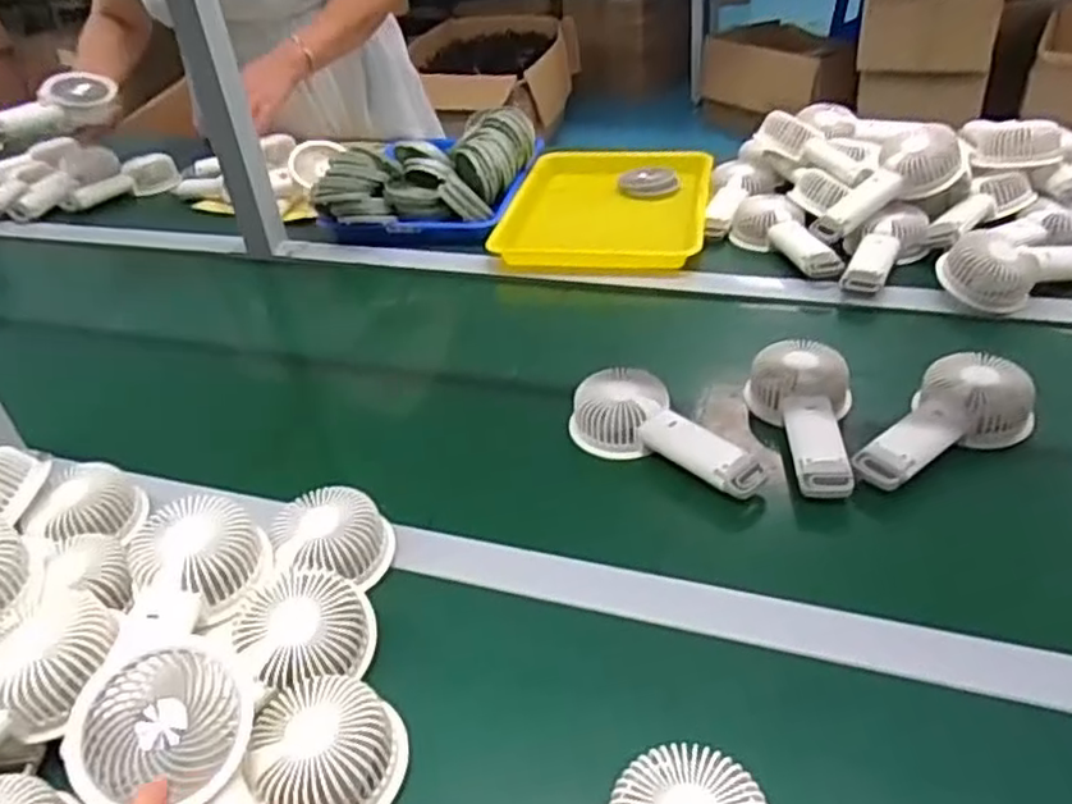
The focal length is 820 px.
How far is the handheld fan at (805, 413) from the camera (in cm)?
67.8
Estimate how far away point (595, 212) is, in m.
1.028
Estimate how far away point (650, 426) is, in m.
0.657
